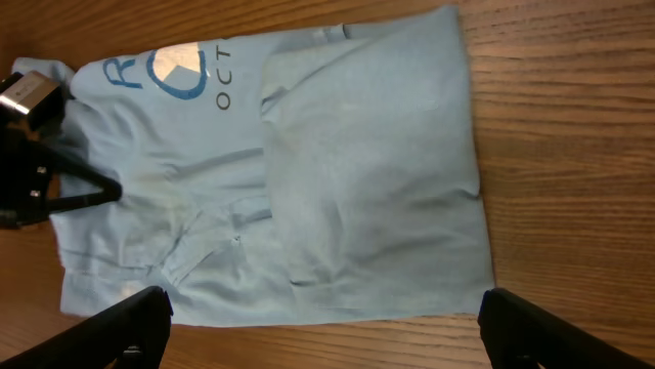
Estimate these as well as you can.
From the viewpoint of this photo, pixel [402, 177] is 23.2 cm away.
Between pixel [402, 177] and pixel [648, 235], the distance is 14.2 cm.
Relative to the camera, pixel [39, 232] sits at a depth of 40.0 cm.
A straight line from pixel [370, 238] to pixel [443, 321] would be 8.0 cm long.
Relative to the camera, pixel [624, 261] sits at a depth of 19.6 cm.
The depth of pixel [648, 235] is 18.9 cm.
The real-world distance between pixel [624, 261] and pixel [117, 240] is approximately 41.4 cm.
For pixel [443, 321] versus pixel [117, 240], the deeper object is pixel [117, 240].
